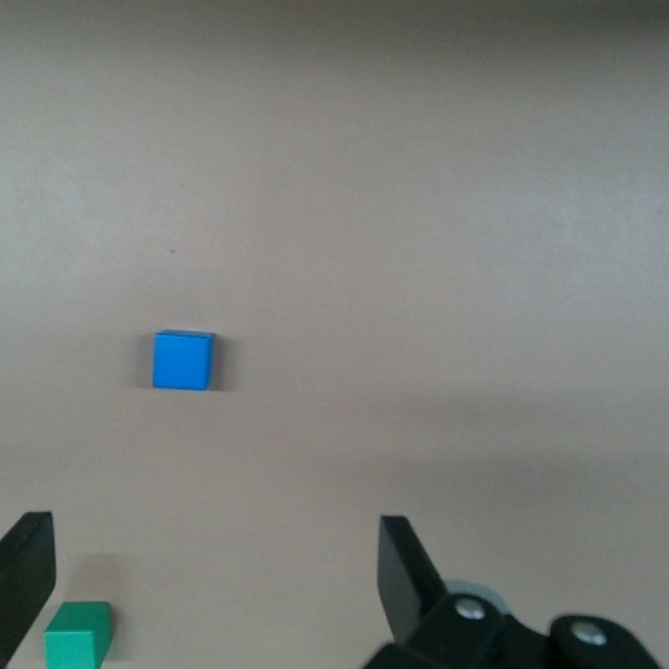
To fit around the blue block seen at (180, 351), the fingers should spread 5.2 cm.
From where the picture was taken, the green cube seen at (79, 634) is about 52.5 cm away.
